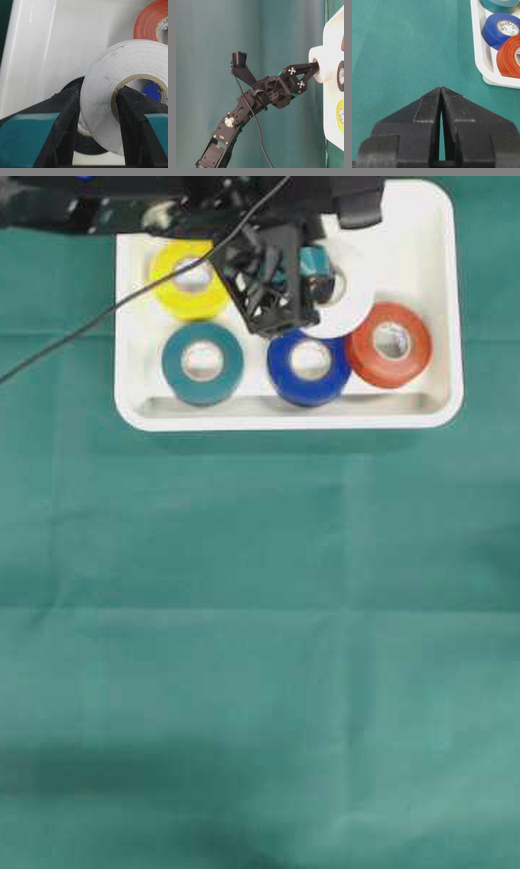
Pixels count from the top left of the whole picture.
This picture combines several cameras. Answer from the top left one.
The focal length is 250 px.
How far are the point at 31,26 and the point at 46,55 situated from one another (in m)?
0.04

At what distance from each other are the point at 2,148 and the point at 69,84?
0.14m

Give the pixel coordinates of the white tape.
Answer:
[141, 91]

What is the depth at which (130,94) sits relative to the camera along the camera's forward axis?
0.14 m

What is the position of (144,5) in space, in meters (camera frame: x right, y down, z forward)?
(0.060, -0.078, 0.246)

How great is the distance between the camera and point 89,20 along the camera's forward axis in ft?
0.82

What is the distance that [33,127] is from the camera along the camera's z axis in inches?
3.85

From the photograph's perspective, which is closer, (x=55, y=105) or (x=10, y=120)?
(x=10, y=120)

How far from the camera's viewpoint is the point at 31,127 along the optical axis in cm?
9.8

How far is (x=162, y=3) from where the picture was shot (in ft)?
0.72

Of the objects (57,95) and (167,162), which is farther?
(57,95)

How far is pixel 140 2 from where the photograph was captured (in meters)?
0.24

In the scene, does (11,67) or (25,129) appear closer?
(25,129)

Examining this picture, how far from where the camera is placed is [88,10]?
9.93 inches

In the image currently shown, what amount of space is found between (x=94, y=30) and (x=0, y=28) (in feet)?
0.31

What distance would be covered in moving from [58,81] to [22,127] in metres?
0.15

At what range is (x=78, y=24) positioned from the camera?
252 mm

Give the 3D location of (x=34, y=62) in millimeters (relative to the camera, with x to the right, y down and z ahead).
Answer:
(-46, -20, 238)
